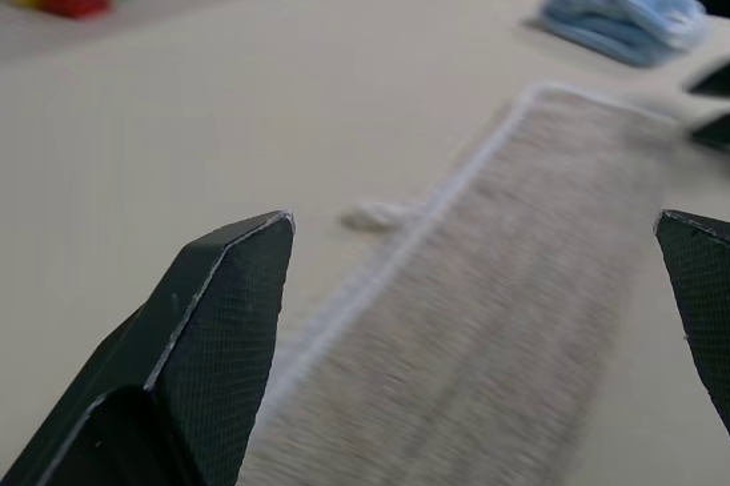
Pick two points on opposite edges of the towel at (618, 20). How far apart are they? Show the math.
True span ≈ 16.4 cm
Opposite edges: (544, 2), (700, 40)
Span in the image = √((700 - 544)² + (40 - 2)²) = 161 px
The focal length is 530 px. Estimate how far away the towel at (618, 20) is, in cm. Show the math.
Distance = focal length × true span / span in the image = 530 × 16.4 / 161 = 54.0 cm
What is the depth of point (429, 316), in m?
0.212
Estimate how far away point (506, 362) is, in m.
0.200
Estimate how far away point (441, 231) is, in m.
0.254
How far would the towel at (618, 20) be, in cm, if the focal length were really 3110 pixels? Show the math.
Distance = focal length × true span / span in the image = 3110 × 16.4 / 161 = 316.8 cm
